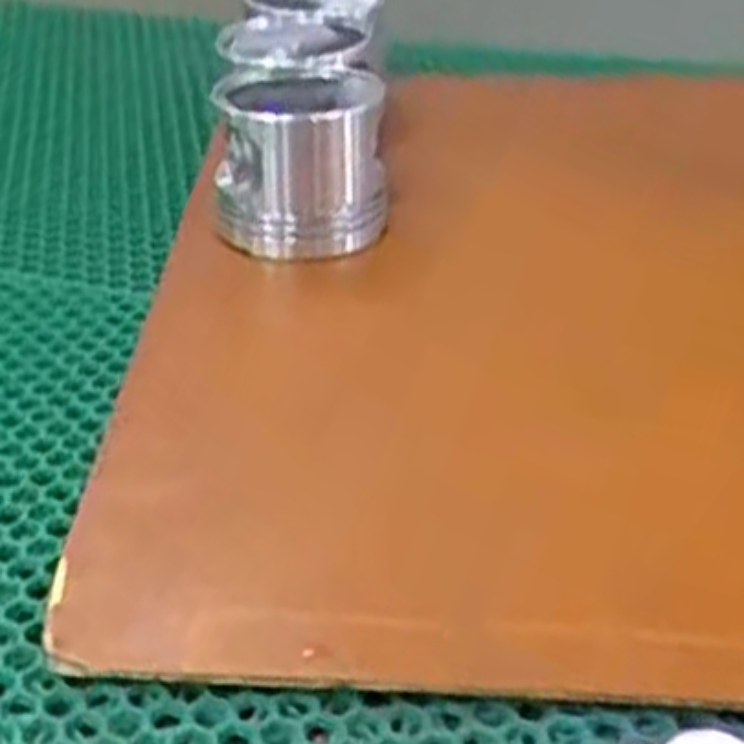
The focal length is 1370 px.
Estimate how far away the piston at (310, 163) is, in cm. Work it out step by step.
Edge pixels: (300, 70), (300, 260)
Real size: about 8.9 cm
Size in the image = 260 - 70 = 190 px
Depth = focal length * real size / size in the image = 1370 * 8.9 / 190 = 64.2 cm
